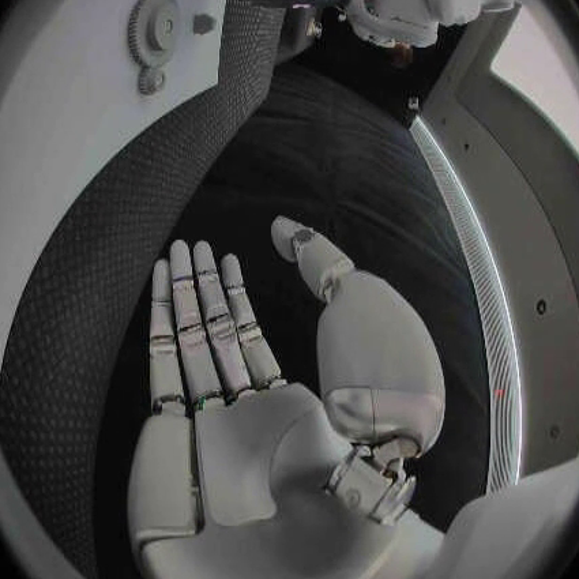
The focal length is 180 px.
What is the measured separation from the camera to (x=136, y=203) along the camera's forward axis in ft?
0.514

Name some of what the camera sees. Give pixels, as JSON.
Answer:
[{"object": "gear", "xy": [153, 23]}]

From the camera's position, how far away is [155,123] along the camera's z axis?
0.137 m

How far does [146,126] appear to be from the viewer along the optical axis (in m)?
0.126

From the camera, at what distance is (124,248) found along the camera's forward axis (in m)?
0.156

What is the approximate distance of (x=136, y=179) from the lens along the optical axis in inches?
5.69

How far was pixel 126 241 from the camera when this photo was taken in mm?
155
